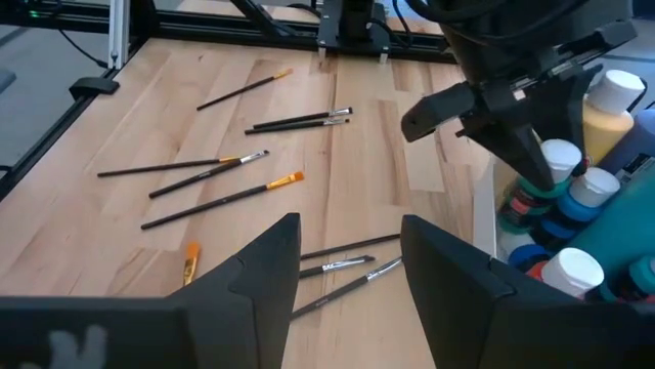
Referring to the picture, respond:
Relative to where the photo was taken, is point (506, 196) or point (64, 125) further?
point (64, 125)

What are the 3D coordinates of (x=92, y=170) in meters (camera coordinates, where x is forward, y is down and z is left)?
(0.373, -0.018, 0.263)

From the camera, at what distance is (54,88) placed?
1.550 ft

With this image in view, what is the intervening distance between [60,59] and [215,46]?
0.785 ft

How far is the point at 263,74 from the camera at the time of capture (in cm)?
52.7

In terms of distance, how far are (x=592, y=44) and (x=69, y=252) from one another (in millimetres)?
469

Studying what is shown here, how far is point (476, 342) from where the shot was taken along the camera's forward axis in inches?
2.55

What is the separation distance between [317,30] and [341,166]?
0.33m

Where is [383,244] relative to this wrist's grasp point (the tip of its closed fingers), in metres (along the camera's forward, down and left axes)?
(0.224, 0.040, -0.048)

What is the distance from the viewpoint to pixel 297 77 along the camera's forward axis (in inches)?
20.71

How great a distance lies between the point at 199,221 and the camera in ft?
1.11

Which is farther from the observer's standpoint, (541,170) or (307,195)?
(307,195)

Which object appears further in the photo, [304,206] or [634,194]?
[304,206]

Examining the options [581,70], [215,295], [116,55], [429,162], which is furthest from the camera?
[116,55]

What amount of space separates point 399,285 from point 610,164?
209 millimetres

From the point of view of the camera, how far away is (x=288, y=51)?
0.58 meters

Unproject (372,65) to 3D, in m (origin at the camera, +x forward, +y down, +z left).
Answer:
(0.565, -0.207, -0.081)

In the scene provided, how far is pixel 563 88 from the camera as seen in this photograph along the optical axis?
0.795 feet

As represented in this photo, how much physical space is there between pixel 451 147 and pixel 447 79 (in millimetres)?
175

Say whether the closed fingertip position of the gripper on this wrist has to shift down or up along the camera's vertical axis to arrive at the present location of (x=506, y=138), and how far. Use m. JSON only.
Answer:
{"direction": "up", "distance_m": 0.054}

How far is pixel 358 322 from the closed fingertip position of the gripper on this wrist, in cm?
19.7

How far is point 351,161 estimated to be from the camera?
1.340 feet

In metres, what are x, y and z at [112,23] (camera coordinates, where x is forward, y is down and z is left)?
(0.507, -0.252, 0.328)

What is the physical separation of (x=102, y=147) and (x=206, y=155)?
126mm

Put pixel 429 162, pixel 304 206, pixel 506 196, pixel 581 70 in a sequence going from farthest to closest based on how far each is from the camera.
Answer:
pixel 429 162
pixel 304 206
pixel 506 196
pixel 581 70

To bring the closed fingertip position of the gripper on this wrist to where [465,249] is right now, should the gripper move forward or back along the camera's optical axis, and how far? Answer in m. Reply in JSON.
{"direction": "back", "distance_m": 0.030}

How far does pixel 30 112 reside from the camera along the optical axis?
434mm
